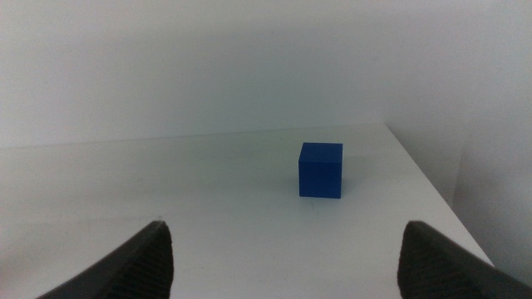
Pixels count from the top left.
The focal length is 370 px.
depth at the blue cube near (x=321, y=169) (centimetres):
44
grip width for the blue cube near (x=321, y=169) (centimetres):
5
